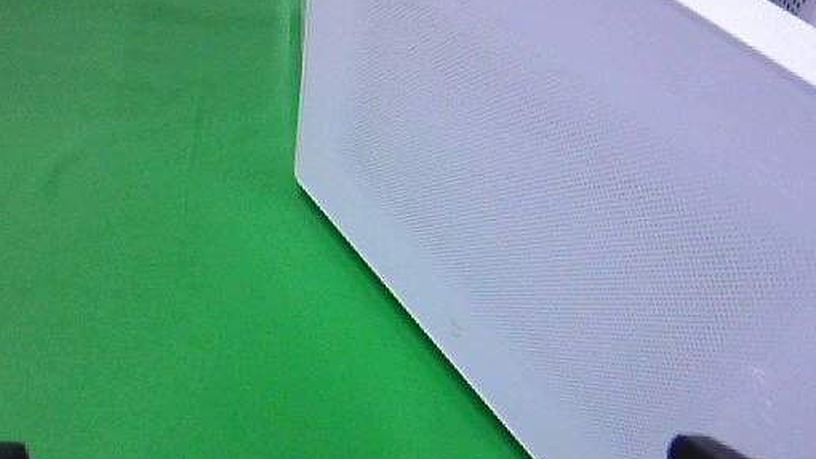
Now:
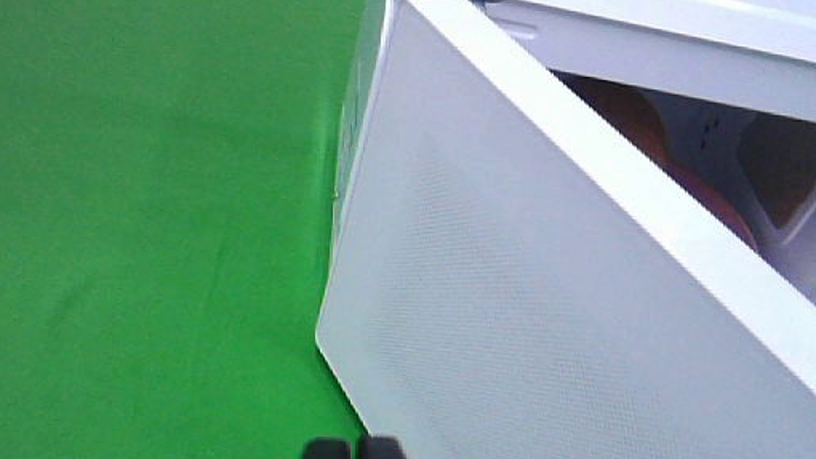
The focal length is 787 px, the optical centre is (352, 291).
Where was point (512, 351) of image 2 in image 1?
[464, 99]
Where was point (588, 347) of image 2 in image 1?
[525, 63]
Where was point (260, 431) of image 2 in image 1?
[252, 260]
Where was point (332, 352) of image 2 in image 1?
[312, 183]
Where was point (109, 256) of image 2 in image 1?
[93, 128]
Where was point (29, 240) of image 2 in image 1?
[15, 121]
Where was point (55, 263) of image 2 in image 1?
[42, 138]
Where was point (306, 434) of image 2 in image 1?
[296, 259]
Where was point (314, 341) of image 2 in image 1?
[295, 179]
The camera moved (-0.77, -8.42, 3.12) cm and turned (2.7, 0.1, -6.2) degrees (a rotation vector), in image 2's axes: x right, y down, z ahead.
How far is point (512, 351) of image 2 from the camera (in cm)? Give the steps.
Match in image 1: (464, 99)
Lens distortion: small
With the camera's turn undone = (464, 99) rotated by (-2.7, -0.1, 6.2) degrees = (479, 151)
Disparity in y = 151 - 351 = -200 px
Pixels from centre = 151 - 291 = -140 px
Depth = (focal length * move down - pixels from centre * move ahead) / disparity = (787 * (-8.42) - (-140) * 3.12) / (-200) = (-6626.54 - (-436.8)) / (-200) = -6189.74 / (-200) = 30.9 cm
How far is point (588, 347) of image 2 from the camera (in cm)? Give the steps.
Match in image 1: (525, 63)
Lens distortion: small
With the camera's turn undone = (525, 63) rotated by (-2.7, -0.1, 6.2) degrees = (543, 122)
Disparity in y = 122 - 347 = -225 px
Pixels from centre = 122 - 291 = -169 px
Depth = (focal length * move down - pixels from centre * move ahead) / disparity = (787 * (-8.42) - (-169) * 3.12) / (-225) = (-6626.54 - (-527.28)) / (-225) = -6099.26 / (-225) = 27.1 cm
